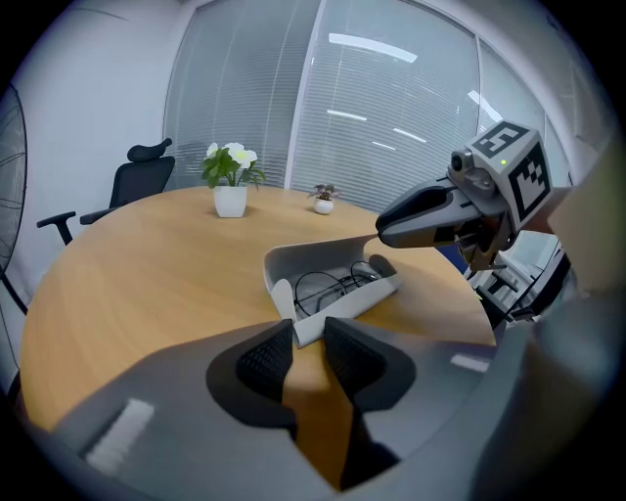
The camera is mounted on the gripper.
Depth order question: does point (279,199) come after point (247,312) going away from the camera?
Yes.
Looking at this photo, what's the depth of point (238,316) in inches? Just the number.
4.5
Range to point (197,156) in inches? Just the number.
30.4
